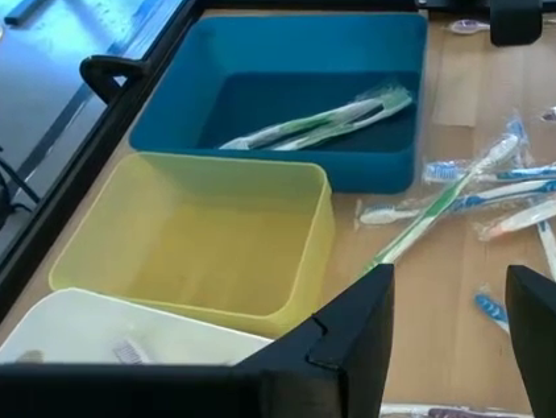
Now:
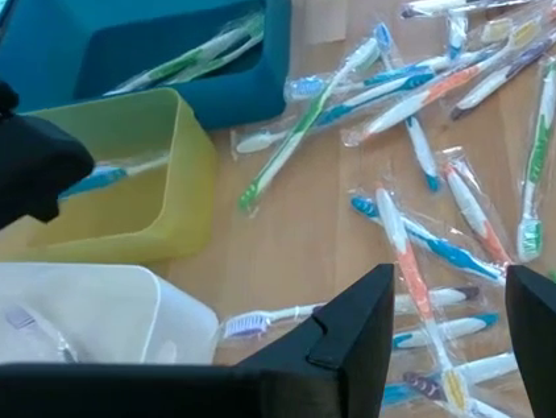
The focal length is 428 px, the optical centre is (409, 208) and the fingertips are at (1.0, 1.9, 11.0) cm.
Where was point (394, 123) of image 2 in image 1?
[527, 224]
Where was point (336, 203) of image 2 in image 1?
[458, 295]
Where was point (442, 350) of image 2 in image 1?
out of view
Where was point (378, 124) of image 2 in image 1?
[512, 223]
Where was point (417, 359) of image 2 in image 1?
out of view
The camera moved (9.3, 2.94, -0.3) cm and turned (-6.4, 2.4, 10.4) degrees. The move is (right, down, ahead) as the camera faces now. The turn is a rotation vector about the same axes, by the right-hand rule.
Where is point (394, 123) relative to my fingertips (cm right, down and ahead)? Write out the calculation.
Match in image 1: (527, 224)
Lens distortion: small
With the camera's turn undone = (527, 224) rotated by (6.4, -2.4, -10.4) degrees = (505, 157)
Disparity in x = 505 − 394 = 111 px
Pixels from centre = 505 − 409 = 96 px
Depth = (focal length × move right − pixels from centre × move ahead) ÷ disparity = (428 × 9.3 − 96 × (-0.3)) ÷ 111 = (3980.4 − (-28.8)) ÷ 111 = 4009.2 ÷ 111 = 36.1 cm
Right of the camera = (x − centre x) × depth ÷ focal length = (394 − 409) × 36.1 ÷ 428 = -1.3 cm
Down from the camera = (y − centre y) × depth ÷ focal length = (123 − 208) × 36.1 ÷ 428 = -7.2 cm
From the fingertips = (right, down, depth) − fingertips = (-1.3, -7.2, 36.1) − (1.0, 1.9, 11.0) = (-2.3, -9.1, 25.1) cm
Would closing now pinch that exact spot? no
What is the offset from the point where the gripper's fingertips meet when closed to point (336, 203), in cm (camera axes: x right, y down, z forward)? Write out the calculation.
Match in image 1: (458, 295)
Lens distortion: small
With the camera's turn undone = (458, 295) rotated by (6.4, -2.4, -10.4) degrees = (450, 238)
Disparity in x = 450 − 336 = 114 px
Pixels from centre = 450 − 409 = 41 px
Depth = (focal length × move right − pixels from centre × move ahead) ÷ disparity = (428 × 9.3 − 41 × (-0.3)) ÷ 114 = (3980.4 − (-12.3)) ÷ 114 = 3992.7 ÷ 114 = 35.0 cm
Right of the camera = (x − centre x) × depth ÷ focal length = (336 − 409) × 35.0 ÷ 428 = -6.0 cm
Down from the camera = (y − centre y) × depth ÷ focal length = (203 − 208) × 35.0 ÷ 428 = -0.4 cm
From the fingertips = (right, down, depth) − fingertips = (-6.0, -0.4, 35.0) − (1.0, 1.9, 11.0) = (-7.0, -2.3, 24.0) cm
Would closing now pinch that exact spot? no
